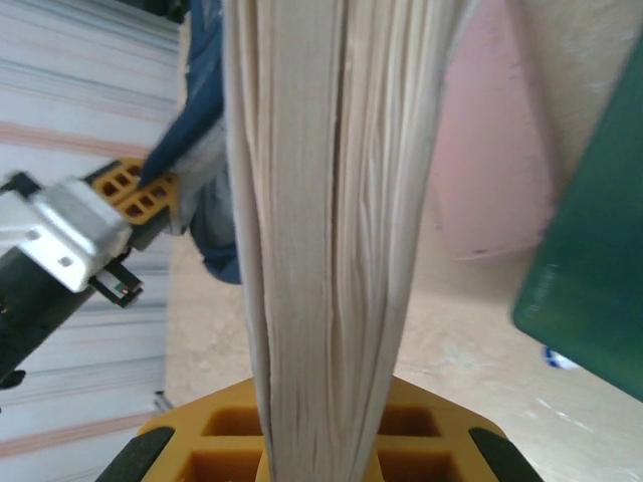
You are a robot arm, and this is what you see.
<question>camera-to-pixel (x=161, y=66) minus camera-to-pixel (x=195, y=409)? Give it in millimetres. Answer in JSON.</question>
<answer>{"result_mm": 703}</answer>
<question>Estimate the true distance between pixel (x=195, y=409) and pixel (x=161, y=66). Give it in millimetres. Answer in JSON.</question>
<answer>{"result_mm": 844}</answer>
<question>How far away does pixel (x=475, y=309) sit from the point where this was shot? Give it in millimetres. Answer in JSON.</question>
<answer>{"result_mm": 245}</answer>
<question>Which object has the greater depth, pixel (x=95, y=124) or pixel (x=442, y=232)? Answer in JSON.</question>
<answer>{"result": "pixel (x=95, y=124)"}</answer>
<question>Estimate the distance between the camera and pixel (x=528, y=424). Give it in millimetres. Answer in JSON.</question>
<answer>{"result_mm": 217}</answer>
<question>How far away from the viewer does pixel (x=507, y=213) sit? Give it in millimetres. Answer in JSON.</question>
<answer>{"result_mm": 202}</answer>
<question>What's the 3D distance pixel (x=528, y=424) to pixel (x=475, y=309)? Give it in millimetres. Answer in JSON.</question>
<answer>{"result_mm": 68}</answer>
